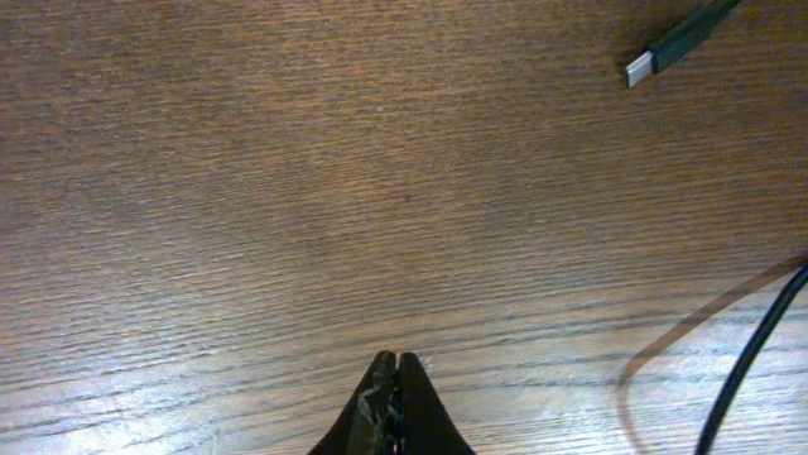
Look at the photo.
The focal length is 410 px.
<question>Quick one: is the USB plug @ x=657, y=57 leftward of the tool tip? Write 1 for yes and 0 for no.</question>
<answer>0</answer>
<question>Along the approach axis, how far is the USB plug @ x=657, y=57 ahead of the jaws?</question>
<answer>4.9 cm</answer>
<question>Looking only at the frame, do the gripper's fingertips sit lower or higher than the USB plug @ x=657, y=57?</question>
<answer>lower</answer>
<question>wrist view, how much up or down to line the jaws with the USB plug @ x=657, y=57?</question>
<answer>up by 6.5 cm</answer>
